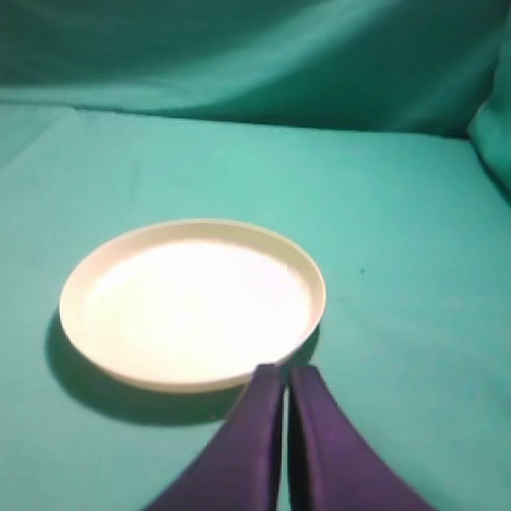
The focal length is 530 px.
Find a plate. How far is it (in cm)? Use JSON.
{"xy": [181, 305], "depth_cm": 39.6}
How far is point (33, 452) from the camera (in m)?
0.295
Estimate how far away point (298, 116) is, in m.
0.733
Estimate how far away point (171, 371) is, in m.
0.344
